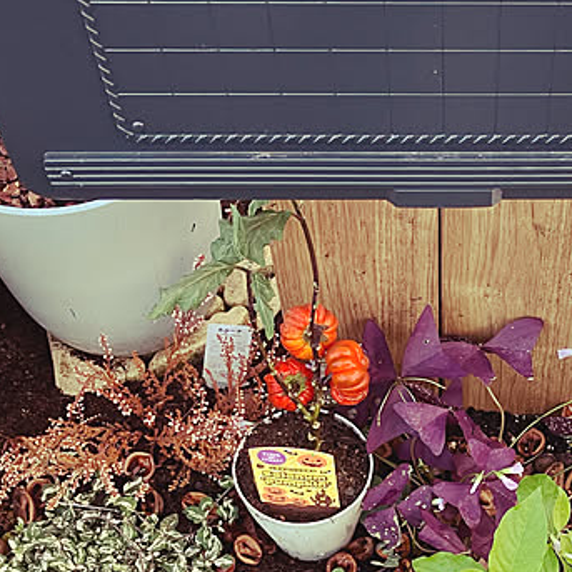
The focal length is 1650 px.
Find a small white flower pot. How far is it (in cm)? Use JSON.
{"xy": [316, 531], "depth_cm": 122.9}
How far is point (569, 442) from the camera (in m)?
1.35
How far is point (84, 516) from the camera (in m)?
1.26
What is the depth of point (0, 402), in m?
1.35
